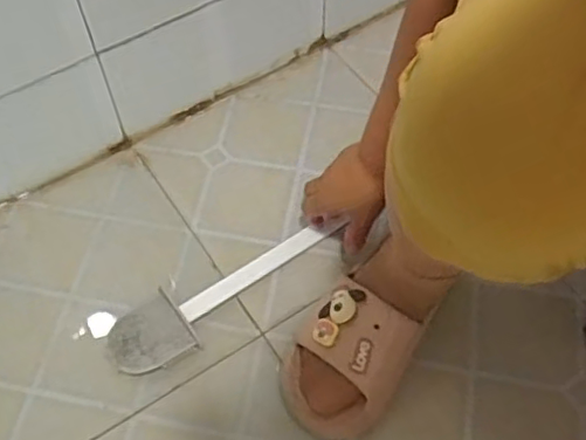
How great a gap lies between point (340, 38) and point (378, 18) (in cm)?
6.0

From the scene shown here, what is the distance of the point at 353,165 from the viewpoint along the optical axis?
2.134 feet

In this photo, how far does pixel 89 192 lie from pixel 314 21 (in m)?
0.36

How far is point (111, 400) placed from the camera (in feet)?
2.09

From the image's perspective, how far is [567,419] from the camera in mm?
628

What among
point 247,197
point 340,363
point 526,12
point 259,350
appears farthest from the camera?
point 247,197

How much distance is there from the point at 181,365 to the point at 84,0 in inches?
15.10

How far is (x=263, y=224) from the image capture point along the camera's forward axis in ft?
2.43

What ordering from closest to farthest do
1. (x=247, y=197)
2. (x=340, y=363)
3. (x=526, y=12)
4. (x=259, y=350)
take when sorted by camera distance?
(x=526, y=12) → (x=340, y=363) → (x=259, y=350) → (x=247, y=197)

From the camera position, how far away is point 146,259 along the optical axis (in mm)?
712

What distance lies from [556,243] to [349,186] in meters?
0.37

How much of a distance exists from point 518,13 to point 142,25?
0.52 meters

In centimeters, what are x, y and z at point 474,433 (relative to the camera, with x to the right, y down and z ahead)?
(17.0, 20.0, 62.3)

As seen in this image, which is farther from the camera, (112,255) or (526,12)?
(112,255)

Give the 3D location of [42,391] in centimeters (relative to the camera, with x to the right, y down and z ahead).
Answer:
(-24.7, 16.9, 63.9)

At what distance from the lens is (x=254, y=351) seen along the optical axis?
0.66 meters

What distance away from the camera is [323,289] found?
0.70 meters

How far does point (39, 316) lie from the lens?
671 millimetres

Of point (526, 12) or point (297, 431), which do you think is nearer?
point (526, 12)

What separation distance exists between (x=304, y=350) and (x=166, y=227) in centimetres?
22.0

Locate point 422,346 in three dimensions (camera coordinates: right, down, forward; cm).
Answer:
(12.9, 12.6, 65.7)

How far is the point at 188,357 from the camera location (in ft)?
2.15

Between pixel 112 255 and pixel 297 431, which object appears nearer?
pixel 297 431
